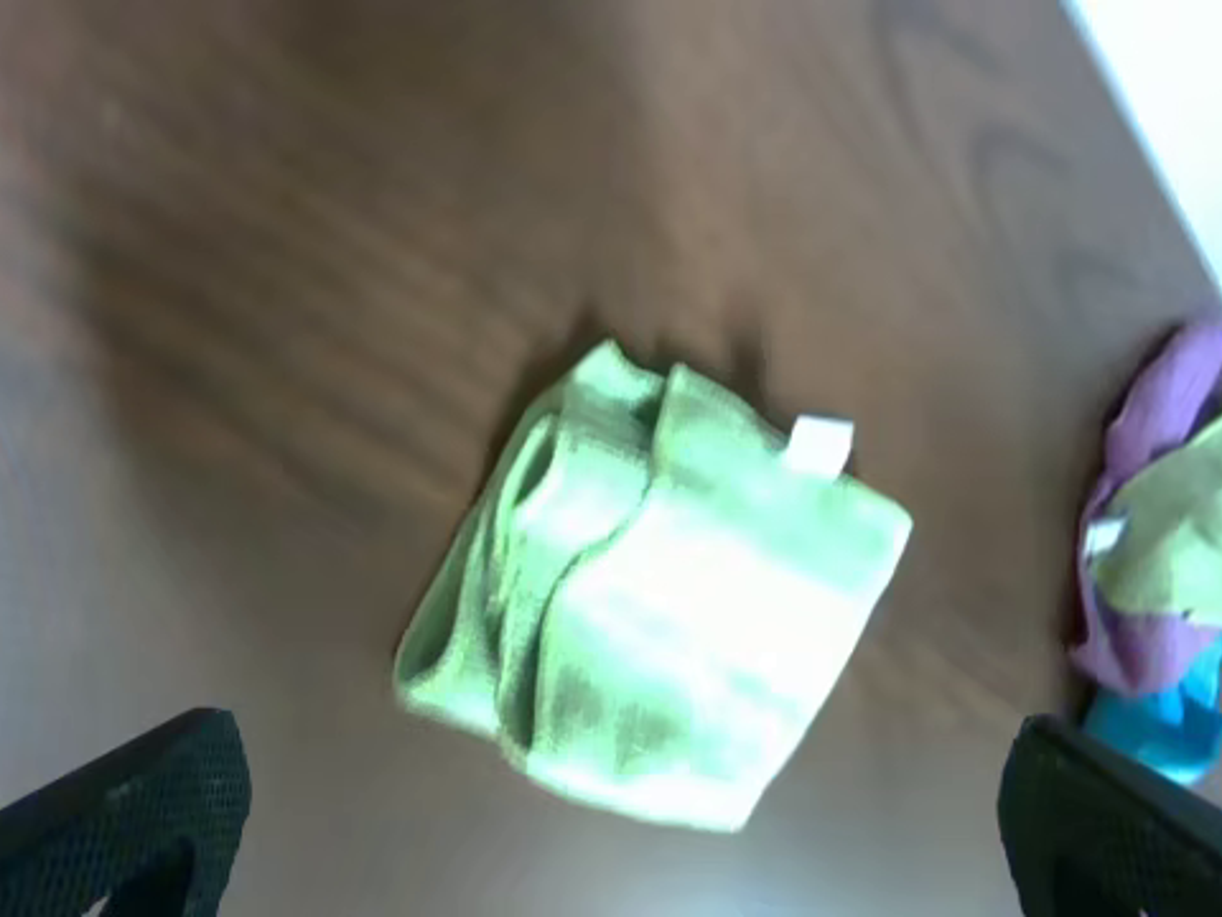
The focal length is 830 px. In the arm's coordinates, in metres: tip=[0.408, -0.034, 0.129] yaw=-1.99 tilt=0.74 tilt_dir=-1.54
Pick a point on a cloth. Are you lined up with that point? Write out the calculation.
Cloth: pixel (663, 582)
Where the gripper would land, going straight down: (250, 525)
Error right in the image ≈ 0.100 m
Error up in the image ≈ -0.023 m
Image right, in the arm's axes = (cos(yaw), sin(yaw)) = (cos(-1.99), sin(-1.99)) = (-0.407, -0.913)
Image up, in the arm's axes = (-sin(yaw), cos(yaw)) = (0.913, -0.407)
Move = error right × image right + error up × image up = 0.100 × (-0.407, -0.913) + (-0.023) × (0.913, -0.407) = (-0.062, -0.082) m
New position = tip + move = (0.408, -0.034) + (-0.062, -0.082) = (0.346, -0.116) m
Distance to move = √((-0.062)² + (-0.082)²) = 0.103 m
Lined up (within 0.02 m)? 0.103 ≥ 0.02, so no
